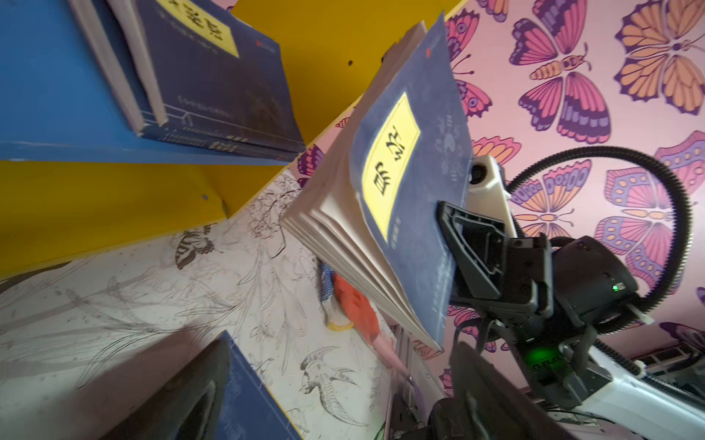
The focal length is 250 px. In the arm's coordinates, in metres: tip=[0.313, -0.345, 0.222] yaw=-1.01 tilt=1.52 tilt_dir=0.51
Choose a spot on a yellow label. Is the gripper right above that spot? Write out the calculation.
Yellow label: at (397, 136)
Going straight down, the gripper lands: below the image
Error right in the image ≈ -0.015 m
Error up in the image ≈ 0.096 m
Image right, in the arm's axes = (cos(yaw), sin(yaw)) = (cos(-1.01), sin(-1.01)) = (0.532, -0.847)
Image up, in the arm's axes = (-sin(yaw), cos(yaw)) = (0.847, 0.532)
Move = error right × image right + error up × image up = -0.015 × (0.532, -0.847) + 0.096 × (0.847, 0.532) = (0.073, 0.064) m
New position = tip + move = (0.313, -0.345) + (0.073, 0.064) = (0.386, -0.281) m
Distance to move = √(0.073² + 0.064²) = 0.097 m
Lined up (within 0.02 m)? 0.097 ≥ 0.02, so no
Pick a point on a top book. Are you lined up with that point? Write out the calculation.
Top book: at (395, 165)
Going straight down, the gripper lands: below the image
Error right in the image ≈ -0.007 m
Error up in the image ≈ 0.082 m
Image right, in the arm's axes = (cos(yaw), sin(yaw)) = (cos(-1.01), sin(-1.01)) = (0.532, -0.847)
Image up, in the arm's axes = (-sin(yaw), cos(yaw)) = (0.847, 0.532)
Move = error right × image right + error up × image up = -0.007 × (0.532, -0.847) + 0.082 × (0.847, 0.532) = (0.066, 0.050) m
New position = tip + move = (0.313, -0.345) + (0.066, 0.050) = (0.379, -0.295) m
Distance to move = √(0.066² + 0.050²) = 0.083 m
Lined up (within 0.02 m)? 0.083 ≥ 0.02, so no
